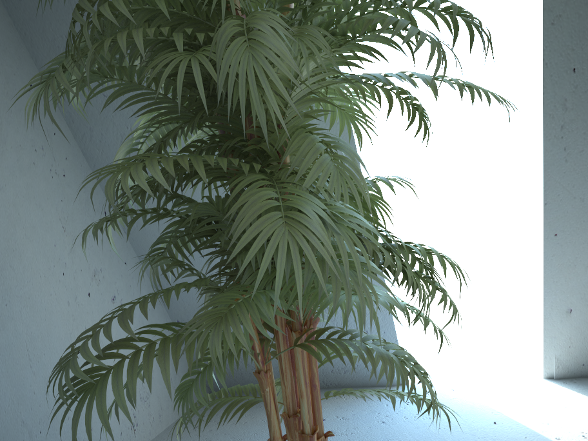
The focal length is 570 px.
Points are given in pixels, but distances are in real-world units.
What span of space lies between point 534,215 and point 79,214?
6.24 feet

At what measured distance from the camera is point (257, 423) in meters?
2.68

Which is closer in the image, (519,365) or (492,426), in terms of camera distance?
(492,426)

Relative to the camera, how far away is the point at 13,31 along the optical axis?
2.04 m

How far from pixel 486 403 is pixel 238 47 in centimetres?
232

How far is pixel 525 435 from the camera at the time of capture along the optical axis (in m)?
2.20

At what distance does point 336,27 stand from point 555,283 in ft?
5.95

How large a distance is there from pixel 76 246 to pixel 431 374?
1.94 m

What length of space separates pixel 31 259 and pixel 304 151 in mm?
1438

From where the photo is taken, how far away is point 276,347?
1.21 meters

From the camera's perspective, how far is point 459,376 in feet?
9.88

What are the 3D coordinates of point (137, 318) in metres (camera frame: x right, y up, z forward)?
(-0.72, -0.45, 2.63)

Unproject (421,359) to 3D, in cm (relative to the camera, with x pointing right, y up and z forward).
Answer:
(73, -79, 328)

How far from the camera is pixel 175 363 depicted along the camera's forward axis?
90cm

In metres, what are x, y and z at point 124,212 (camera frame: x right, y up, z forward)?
(-0.38, 0.02, 1.27)

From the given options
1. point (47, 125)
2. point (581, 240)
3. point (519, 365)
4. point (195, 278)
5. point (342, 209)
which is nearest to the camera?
point (342, 209)

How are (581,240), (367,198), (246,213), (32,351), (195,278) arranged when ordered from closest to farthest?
(246,213) < (367,198) < (32,351) < (581,240) < (195,278)

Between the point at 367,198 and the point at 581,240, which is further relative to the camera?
the point at 581,240

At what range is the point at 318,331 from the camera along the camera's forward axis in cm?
117

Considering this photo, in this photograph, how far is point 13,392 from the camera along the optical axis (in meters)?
1.86

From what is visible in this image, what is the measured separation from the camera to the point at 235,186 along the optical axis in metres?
1.17

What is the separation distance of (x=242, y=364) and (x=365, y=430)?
88cm

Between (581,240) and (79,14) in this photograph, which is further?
(581,240)
